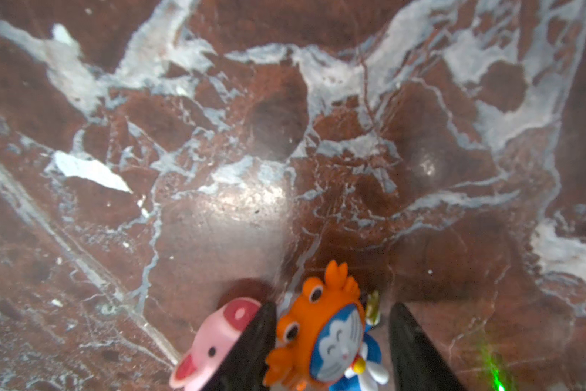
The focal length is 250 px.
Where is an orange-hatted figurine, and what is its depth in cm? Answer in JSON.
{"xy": [320, 330], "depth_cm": 7.9}
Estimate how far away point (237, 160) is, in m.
0.085
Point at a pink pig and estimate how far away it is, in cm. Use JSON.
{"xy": [221, 328], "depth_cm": 9.3}
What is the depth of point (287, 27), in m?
0.069
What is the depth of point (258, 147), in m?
0.083
